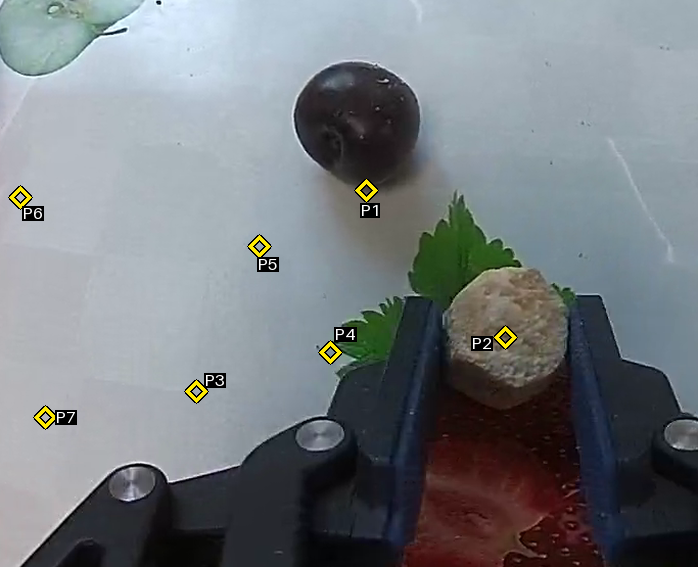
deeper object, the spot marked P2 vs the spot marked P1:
the spot marked P1
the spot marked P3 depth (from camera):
13.2 cm
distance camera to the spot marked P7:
13.2 cm
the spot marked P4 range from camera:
13.3 cm
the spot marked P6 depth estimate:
15.3 cm
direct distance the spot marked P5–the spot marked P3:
3.6 cm
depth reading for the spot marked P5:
14.3 cm
